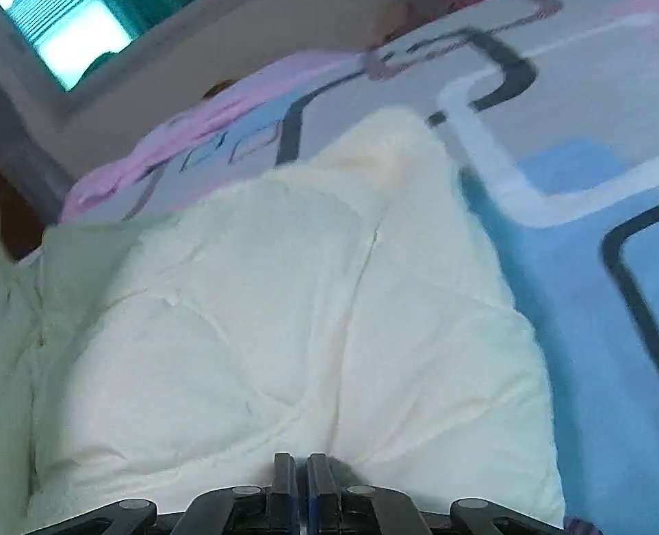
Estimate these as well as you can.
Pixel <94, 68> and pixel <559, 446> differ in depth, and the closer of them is pixel <559, 446>.
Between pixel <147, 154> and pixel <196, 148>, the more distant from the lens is pixel <147, 154>.
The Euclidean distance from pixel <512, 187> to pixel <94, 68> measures 81.5 inches.
